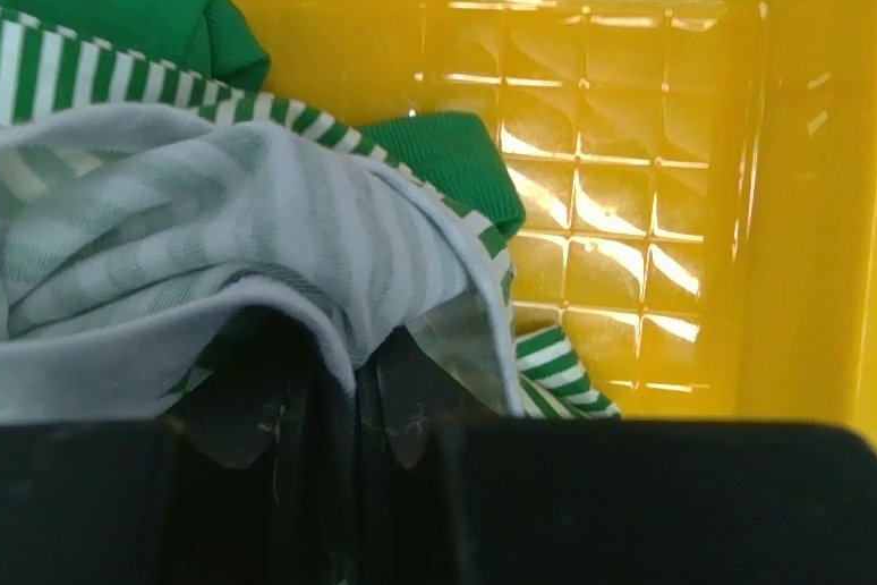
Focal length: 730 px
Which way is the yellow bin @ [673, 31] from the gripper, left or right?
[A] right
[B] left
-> [A] right
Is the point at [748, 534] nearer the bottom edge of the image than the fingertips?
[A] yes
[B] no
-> [A] yes
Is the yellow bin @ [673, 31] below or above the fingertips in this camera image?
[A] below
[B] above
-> [B] above
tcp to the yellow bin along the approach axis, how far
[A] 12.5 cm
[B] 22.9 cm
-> [A] 12.5 cm
